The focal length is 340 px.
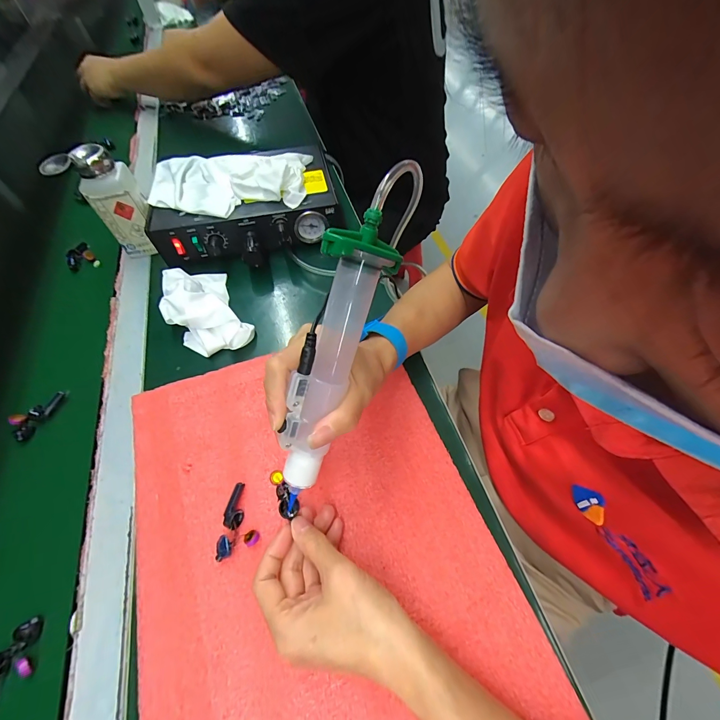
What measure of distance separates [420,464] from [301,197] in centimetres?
34.3

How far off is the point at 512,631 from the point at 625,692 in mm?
529

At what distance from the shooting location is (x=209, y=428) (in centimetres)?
31.8

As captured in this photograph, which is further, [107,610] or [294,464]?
[107,610]

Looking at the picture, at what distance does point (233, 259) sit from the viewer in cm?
44.8

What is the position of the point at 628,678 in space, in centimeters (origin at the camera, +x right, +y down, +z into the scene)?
(42.4, 50.3, 53.0)

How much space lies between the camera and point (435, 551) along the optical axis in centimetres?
26.2

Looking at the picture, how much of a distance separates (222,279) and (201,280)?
0.087 feet

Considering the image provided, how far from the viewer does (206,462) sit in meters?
0.301

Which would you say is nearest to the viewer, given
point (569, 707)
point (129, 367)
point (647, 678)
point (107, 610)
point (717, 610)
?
point (717, 610)

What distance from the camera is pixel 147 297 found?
0.420 meters

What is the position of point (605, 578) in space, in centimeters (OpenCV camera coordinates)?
(17.5, 15.6, 23.9)

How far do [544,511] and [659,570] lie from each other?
8.7 centimetres

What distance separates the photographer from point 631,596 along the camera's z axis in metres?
0.222

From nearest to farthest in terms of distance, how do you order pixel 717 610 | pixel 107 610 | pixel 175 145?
pixel 717 610 → pixel 107 610 → pixel 175 145

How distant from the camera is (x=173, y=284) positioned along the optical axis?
0.381 m

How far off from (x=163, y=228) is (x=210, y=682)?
1.409 ft

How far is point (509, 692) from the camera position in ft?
0.720

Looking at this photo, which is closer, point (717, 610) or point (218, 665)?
point (717, 610)

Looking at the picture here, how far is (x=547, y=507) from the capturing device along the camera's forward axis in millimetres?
278

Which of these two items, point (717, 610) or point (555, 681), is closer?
point (717, 610)

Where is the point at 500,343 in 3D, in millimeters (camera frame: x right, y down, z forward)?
(129, -15, 310)

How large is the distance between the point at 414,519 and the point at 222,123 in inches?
30.29
